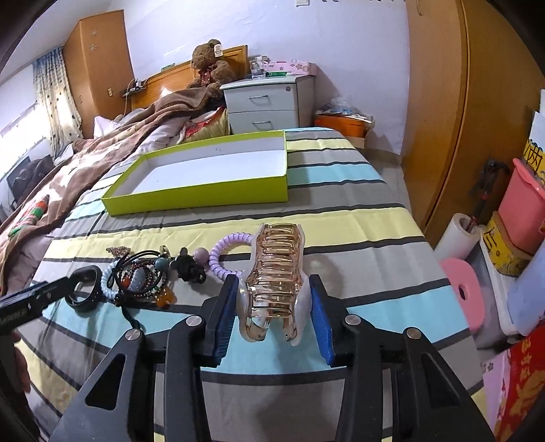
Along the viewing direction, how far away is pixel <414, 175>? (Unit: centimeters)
83.0 cm.
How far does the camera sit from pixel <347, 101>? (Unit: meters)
1.094 m.
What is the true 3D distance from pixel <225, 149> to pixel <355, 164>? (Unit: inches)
8.4 in.
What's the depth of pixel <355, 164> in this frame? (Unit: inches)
10.9 in.
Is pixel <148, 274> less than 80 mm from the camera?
No.
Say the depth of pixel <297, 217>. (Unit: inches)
8.3 in.
